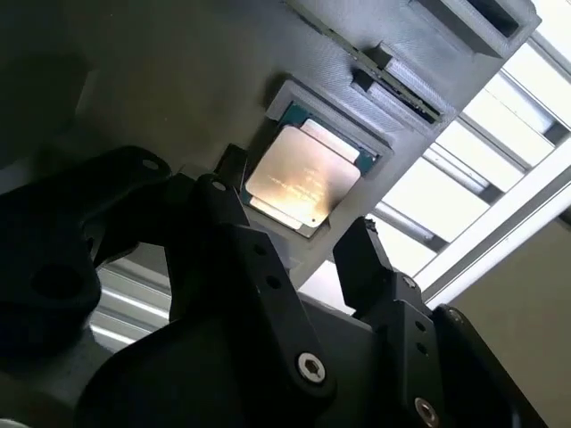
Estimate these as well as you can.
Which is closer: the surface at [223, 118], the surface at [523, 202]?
The surface at [223, 118] is nearer.

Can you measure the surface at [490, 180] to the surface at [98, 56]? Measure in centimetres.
19.5 cm or so.

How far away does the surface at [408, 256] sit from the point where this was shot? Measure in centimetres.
Estimated at 21.1 cm.

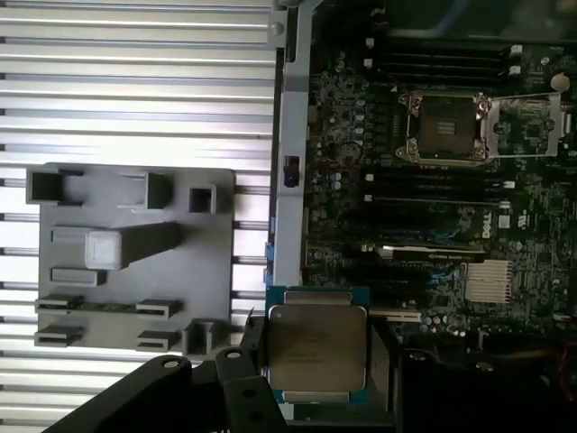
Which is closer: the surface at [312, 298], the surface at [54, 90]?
The surface at [312, 298] is nearer.

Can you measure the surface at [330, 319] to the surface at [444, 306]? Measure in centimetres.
27.3 cm or so.

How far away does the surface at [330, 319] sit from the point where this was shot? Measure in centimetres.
Estimated at 15.5 cm.

